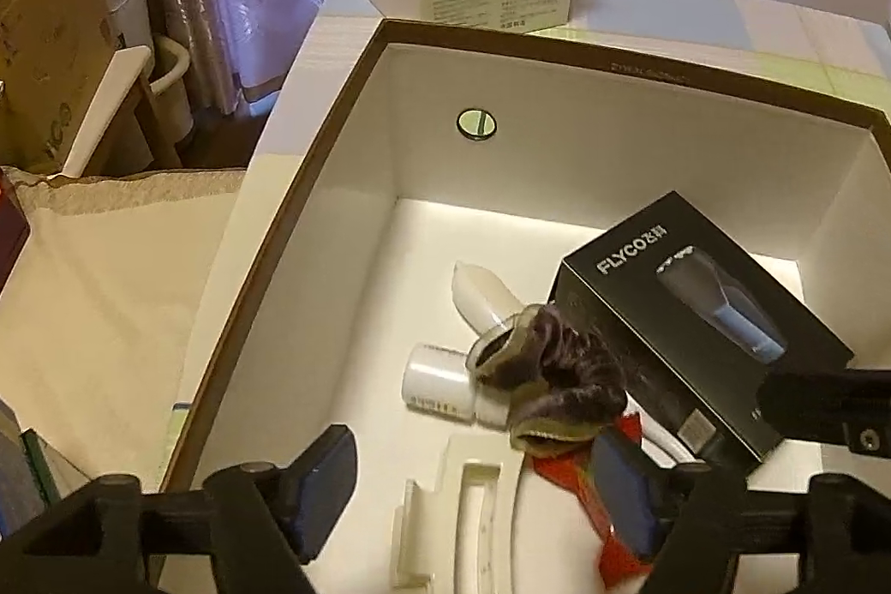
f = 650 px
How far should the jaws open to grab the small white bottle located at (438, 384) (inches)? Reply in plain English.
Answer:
The estimated width of the small white bottle located at (438, 384) is 1.0 inches.
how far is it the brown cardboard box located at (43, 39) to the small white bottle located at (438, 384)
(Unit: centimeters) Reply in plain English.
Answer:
The direct distance between the brown cardboard box located at (43, 39) and the small white bottle located at (438, 384) works out to 87.9 centimeters.
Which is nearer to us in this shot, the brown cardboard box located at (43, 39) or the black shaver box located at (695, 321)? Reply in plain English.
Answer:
Of the brown cardboard box located at (43, 39) and the black shaver box located at (695, 321), the one in front from the camera's view is the black shaver box.
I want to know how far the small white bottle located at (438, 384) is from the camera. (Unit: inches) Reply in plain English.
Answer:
From the lens, the small white bottle located at (438, 384) is about 10.0 inches away.
